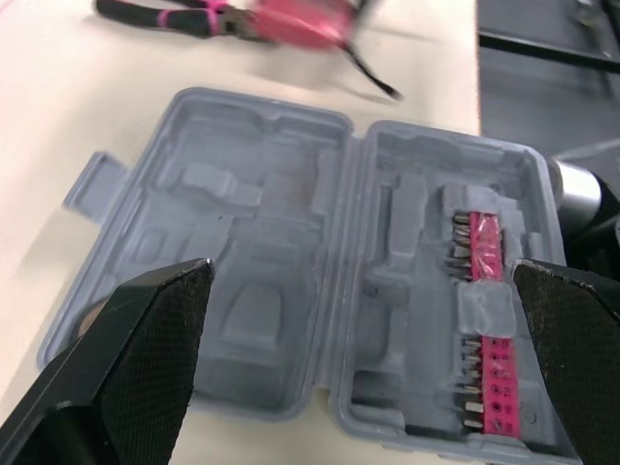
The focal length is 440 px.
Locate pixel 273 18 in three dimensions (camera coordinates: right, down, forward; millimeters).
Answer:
(-25, -144, 294)

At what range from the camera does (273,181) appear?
0.890ft

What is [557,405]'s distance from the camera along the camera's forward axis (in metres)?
0.082

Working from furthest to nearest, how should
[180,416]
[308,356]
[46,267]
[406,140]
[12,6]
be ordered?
[12,6] → [406,140] → [46,267] → [308,356] → [180,416]

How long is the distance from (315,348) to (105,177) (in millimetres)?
146

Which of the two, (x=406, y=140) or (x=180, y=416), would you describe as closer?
(x=180, y=416)

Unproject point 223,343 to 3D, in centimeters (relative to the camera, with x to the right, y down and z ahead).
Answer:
(-4.2, 5.3, 21.1)

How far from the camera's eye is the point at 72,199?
224 mm

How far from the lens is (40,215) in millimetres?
256

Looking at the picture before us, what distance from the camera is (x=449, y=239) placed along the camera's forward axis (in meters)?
0.254

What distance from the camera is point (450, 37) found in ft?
1.283

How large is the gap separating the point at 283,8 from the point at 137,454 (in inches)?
11.48

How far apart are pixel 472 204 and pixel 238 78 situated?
0.197 metres

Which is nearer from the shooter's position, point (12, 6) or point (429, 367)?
point (429, 367)

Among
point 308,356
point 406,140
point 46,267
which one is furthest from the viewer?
point 406,140

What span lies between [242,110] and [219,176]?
61 millimetres

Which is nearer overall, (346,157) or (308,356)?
(308,356)

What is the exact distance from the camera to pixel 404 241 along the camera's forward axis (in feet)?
0.795

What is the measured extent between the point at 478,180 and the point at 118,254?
226mm

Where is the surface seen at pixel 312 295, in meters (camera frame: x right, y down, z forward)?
(0.001, 0.033, 0.227)

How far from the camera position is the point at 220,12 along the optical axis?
0.365m

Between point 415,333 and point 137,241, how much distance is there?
6.13 inches

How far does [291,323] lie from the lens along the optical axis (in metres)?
0.220
